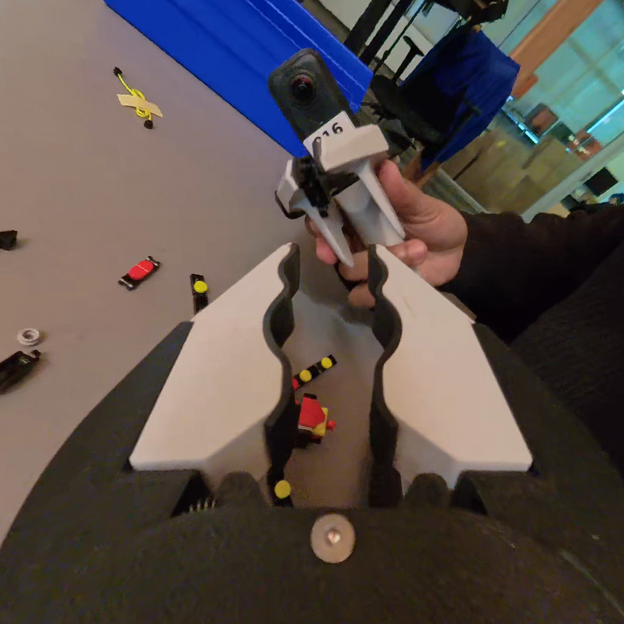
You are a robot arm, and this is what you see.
**I'd like the distance from the camera to the surface at (407,199). (in mm) Just the number.**
231

**The surface at (211,69) or the surface at (105,124): which one is nearer the camera?**
surface at (105,124)

**I wonder if the surface at (252,227) is further away from the camera than the surface at (217,392). True or false?**
true

